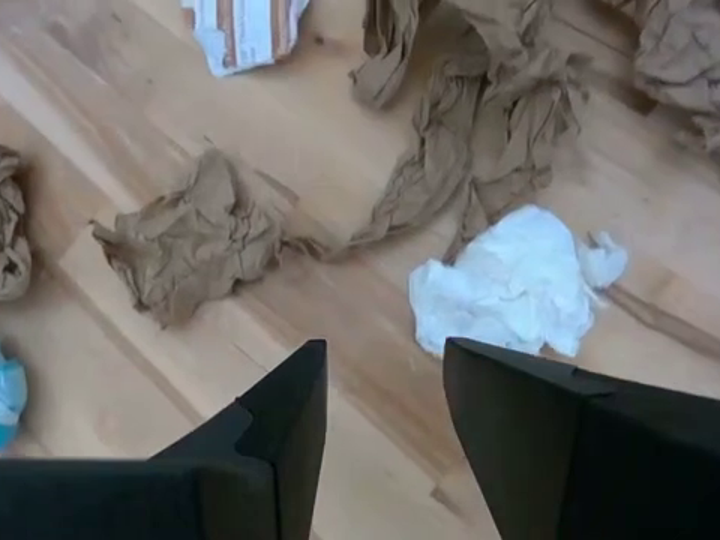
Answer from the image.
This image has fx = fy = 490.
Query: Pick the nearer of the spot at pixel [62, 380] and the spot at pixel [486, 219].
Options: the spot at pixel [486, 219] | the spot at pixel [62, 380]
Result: the spot at pixel [486, 219]
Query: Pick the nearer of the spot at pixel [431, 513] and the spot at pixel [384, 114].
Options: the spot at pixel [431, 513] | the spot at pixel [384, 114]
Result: the spot at pixel [431, 513]
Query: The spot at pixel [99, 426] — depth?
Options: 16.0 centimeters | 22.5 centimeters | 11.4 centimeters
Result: 22.5 centimeters
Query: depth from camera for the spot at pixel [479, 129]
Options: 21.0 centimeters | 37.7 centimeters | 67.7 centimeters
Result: 21.0 centimeters
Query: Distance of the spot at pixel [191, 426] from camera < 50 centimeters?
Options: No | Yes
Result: Yes
